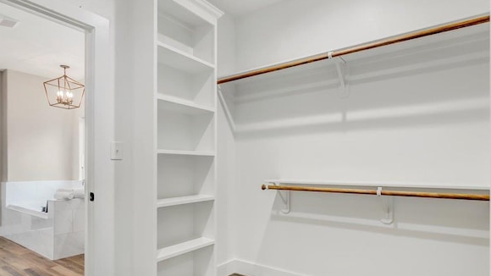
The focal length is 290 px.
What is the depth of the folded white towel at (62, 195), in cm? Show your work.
Edge pixels: (54, 194), (73, 195)
Actual span ≈ 23.0 cm
Apparent span = √((73 - 54)² + (195 - 194)²) = 19 px
Distance = focal length × actual span / apparent span = 290 × 23.0 / 19 = 351.1 cm
